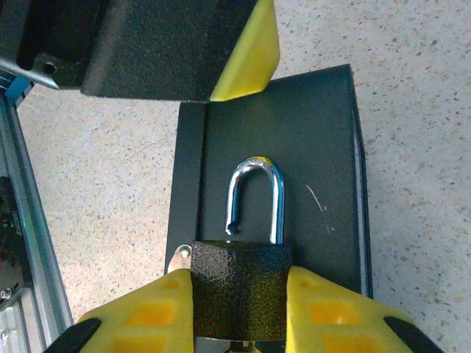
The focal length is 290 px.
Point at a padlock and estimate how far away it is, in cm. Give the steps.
Position in the image: (239, 277)
Endpoints: (192, 248), (291, 248)
Span in pixels = 291 − 192 = 99 px
Actual span ≈ 3.2 cm
Distance from the camera = focal length × actual span / span in pixels = 290 × 3.2 / 99 = 9.4 cm
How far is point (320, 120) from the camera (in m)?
0.11
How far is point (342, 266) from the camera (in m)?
0.10
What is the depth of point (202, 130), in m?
0.13
